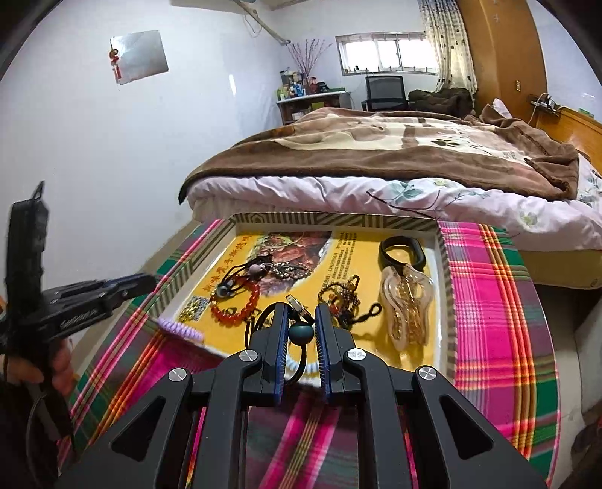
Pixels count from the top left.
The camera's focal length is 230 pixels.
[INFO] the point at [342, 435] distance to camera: 0.14 metres.
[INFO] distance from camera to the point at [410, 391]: 0.06 metres.
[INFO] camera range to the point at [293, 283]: 0.28 metres.
